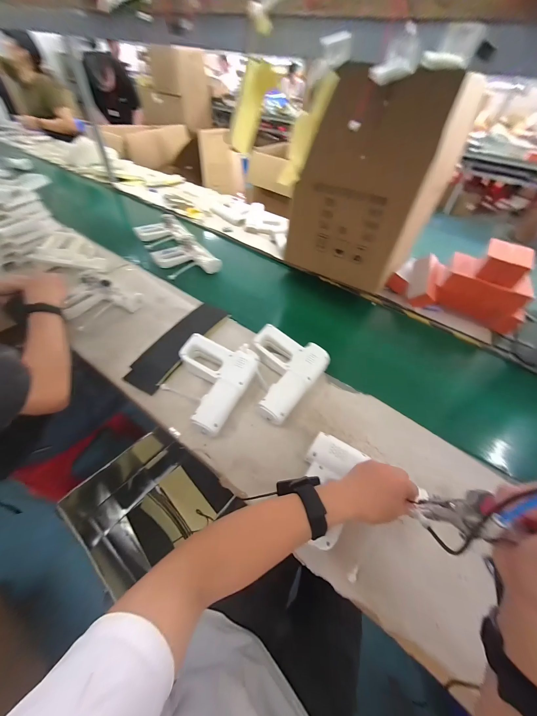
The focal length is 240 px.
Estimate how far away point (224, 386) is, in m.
0.539
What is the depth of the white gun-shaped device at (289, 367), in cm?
59.3
